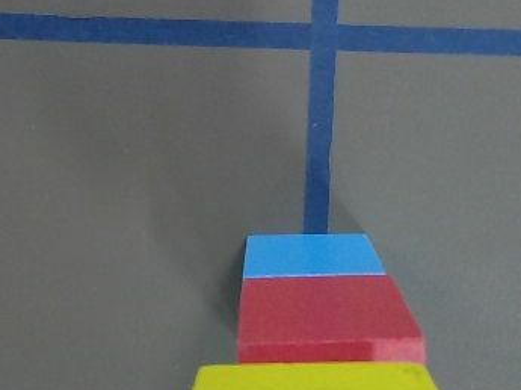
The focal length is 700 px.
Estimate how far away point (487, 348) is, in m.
0.286
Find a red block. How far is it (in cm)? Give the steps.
Pixel: (317, 316)
Edges: (240, 318), (414, 319)
Span in pixels = sqrt((414 - 240)**2 + (319 - 318)**2) = 174 px
Physical span ~ 4.9 cm
Distance from the camera = focal length * physical span / span in pixels = 700 * 4.9 / 174 = 19.7 cm
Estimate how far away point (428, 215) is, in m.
0.278
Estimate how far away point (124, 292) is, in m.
0.284
